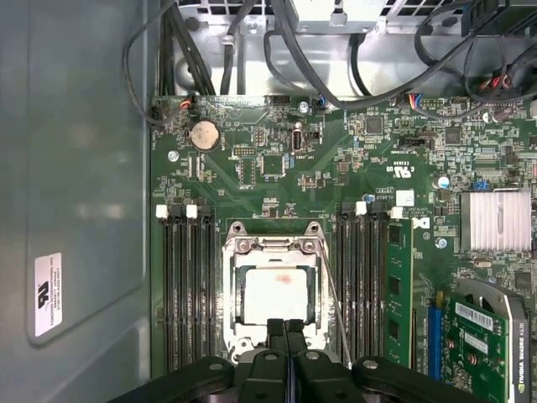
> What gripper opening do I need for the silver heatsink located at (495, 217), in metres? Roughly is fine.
0.05
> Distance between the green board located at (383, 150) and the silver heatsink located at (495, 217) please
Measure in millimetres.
91
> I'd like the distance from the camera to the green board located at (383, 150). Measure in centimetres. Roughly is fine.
24
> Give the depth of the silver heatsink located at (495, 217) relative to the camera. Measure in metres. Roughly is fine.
0.23
